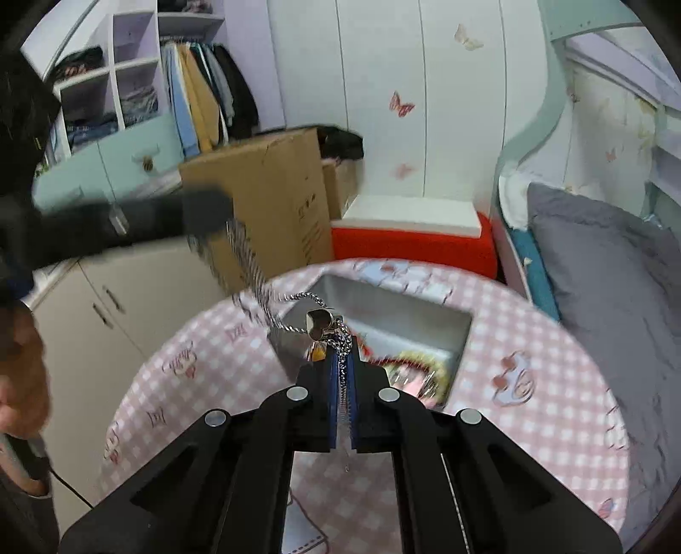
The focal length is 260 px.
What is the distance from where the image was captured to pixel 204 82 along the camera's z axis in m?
0.778

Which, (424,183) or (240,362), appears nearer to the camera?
(240,362)

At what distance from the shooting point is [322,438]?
0.066 meters

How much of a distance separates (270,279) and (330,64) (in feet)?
3.498

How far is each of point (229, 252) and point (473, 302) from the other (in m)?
0.903

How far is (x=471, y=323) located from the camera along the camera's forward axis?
18.3cm

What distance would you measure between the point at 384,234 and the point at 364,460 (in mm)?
1018

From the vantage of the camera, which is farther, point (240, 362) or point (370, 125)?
point (370, 125)

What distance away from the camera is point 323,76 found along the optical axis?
1.023 metres

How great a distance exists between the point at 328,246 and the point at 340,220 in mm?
148

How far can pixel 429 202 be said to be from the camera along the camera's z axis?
1245mm

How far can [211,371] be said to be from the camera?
0.247m

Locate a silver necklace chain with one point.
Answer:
(251, 264)

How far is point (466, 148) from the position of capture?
3.486ft

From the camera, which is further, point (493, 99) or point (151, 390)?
point (493, 99)

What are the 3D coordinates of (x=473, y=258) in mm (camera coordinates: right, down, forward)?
(579, -84, 1041)

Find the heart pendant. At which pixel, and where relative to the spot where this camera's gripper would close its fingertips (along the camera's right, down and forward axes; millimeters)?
[319, 324], offset (-10, -15, -11)

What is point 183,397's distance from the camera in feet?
0.721

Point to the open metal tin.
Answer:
(383, 307)

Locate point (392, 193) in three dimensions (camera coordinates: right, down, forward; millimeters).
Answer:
(280, -449, 1342)
